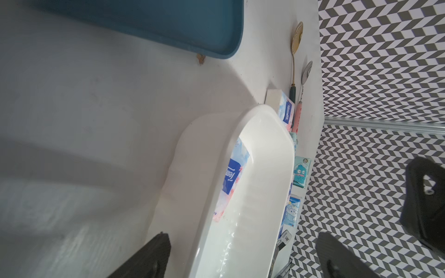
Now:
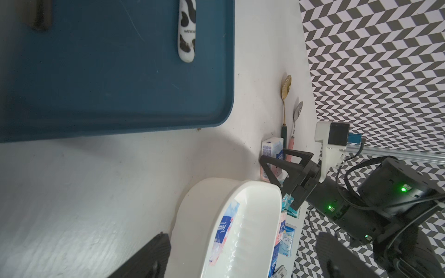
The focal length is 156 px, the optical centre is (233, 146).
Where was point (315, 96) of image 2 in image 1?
[322, 62]
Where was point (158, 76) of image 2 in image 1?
out of view
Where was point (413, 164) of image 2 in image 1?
[417, 136]
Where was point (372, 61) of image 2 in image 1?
[390, 13]
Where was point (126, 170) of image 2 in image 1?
[108, 94]
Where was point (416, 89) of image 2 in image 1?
[436, 47]
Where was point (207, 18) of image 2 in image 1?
out of view
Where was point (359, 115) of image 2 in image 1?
[368, 83]
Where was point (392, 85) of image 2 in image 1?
[410, 44]
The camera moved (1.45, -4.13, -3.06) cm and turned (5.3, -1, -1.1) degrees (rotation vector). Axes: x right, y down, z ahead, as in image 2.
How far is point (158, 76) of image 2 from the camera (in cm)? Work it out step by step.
Match in image 1: out of view, so can't triangulate
Depth ≈ 13.7 cm
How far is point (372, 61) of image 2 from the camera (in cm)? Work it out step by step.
Match in image 1: (390, 13)
Lens distortion: small, but non-square pixels can throw off triangulation
Depth ≈ 43.8 cm
